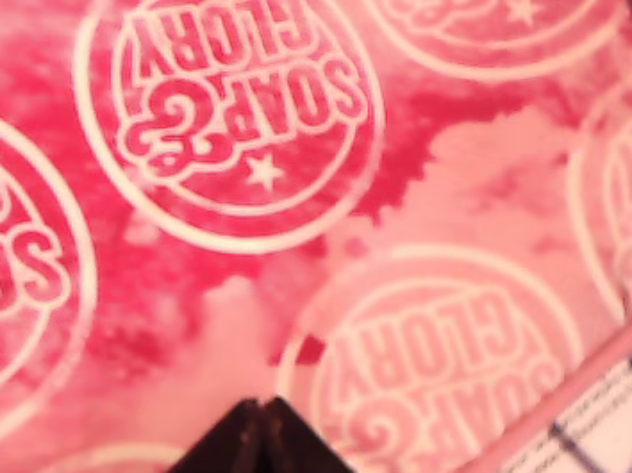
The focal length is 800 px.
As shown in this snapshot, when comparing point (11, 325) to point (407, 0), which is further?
point (407, 0)

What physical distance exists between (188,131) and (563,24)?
0.087 metres

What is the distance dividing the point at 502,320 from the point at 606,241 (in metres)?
0.028

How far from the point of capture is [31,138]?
0.479 ft

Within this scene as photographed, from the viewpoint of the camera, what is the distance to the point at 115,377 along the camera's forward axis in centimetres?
13.5

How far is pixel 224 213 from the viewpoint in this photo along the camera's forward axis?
0.503 feet

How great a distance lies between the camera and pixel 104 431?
13.2cm

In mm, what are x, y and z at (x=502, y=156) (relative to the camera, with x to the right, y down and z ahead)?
(38, -17, 173)

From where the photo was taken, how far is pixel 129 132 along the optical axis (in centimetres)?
15.3

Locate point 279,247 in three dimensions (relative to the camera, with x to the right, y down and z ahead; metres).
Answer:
(-0.007, 0.002, 0.154)

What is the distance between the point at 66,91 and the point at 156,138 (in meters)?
0.019

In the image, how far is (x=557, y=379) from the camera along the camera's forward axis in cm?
15.4

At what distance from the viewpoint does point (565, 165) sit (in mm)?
174

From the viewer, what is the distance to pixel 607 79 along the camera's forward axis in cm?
18.1

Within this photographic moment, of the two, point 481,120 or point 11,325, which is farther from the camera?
point 481,120

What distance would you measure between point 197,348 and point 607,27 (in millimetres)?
115

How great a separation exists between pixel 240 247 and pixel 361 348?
0.029 metres

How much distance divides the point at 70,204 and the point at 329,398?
2.31 inches

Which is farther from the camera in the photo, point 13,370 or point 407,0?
point 407,0

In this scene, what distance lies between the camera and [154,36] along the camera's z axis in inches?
6.34

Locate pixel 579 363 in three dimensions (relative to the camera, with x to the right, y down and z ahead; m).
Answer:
(0.049, 0.024, 0.156)
